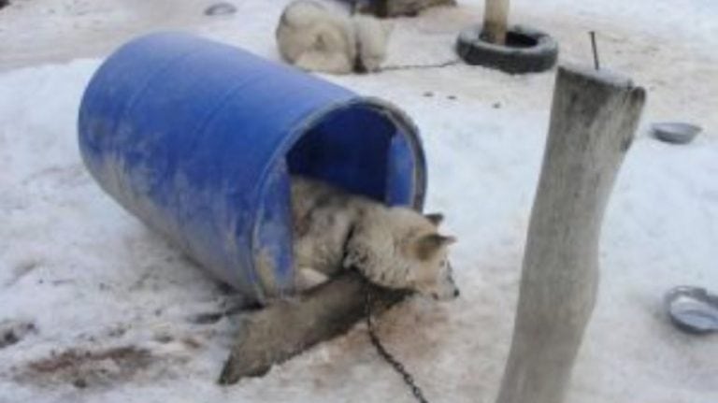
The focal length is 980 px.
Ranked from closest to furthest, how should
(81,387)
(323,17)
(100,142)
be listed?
(81,387) < (100,142) < (323,17)

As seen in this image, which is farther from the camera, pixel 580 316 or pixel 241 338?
pixel 241 338

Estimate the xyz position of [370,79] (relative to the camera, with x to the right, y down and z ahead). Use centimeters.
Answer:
(9, -98, 786)

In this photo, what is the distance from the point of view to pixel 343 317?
4.64 metres

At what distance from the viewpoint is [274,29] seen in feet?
29.8

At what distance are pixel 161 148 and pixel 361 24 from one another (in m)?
3.82

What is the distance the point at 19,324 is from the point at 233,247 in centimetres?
115

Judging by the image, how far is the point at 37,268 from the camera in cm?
512

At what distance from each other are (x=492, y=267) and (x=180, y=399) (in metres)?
1.93

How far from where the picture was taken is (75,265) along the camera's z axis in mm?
5172

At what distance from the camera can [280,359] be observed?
4.41m

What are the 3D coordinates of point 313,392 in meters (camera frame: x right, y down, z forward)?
(-0.20, 0.83, 4.25)

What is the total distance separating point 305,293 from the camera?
448cm

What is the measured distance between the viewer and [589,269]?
3.29 m

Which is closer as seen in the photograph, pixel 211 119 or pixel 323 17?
pixel 211 119

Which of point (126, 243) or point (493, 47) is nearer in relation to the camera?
point (126, 243)

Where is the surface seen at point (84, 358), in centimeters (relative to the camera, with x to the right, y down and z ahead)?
(-123, 70, 439)

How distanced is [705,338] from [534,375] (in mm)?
1723

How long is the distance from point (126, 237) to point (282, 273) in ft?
4.56

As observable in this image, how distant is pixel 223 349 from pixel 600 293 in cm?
200

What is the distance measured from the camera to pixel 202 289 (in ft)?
16.3

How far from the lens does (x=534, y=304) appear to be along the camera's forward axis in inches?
131

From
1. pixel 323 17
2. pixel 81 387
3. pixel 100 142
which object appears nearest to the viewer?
pixel 81 387
